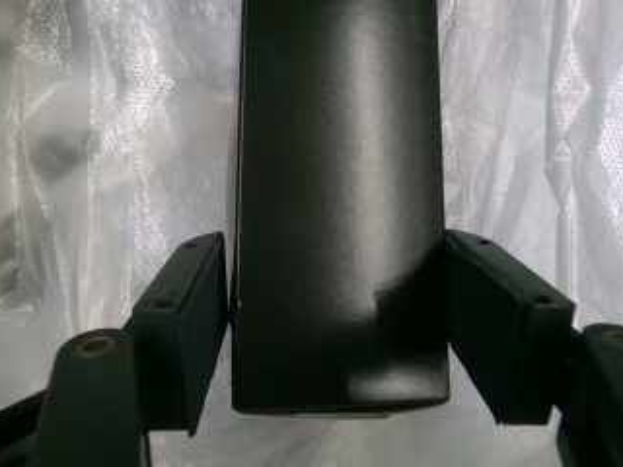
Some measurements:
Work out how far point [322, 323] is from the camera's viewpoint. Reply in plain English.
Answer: I'd estimate 8.8 centimeters.
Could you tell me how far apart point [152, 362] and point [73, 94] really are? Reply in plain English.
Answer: My estimate is 9.8 centimeters.
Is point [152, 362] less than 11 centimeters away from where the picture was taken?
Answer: Yes
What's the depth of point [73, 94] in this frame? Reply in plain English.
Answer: Roughly 12.6 centimeters.
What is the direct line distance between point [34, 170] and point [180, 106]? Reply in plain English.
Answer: Estimated: 4.7 centimeters.
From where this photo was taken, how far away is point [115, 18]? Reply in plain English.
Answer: 13.1 centimeters from the camera.
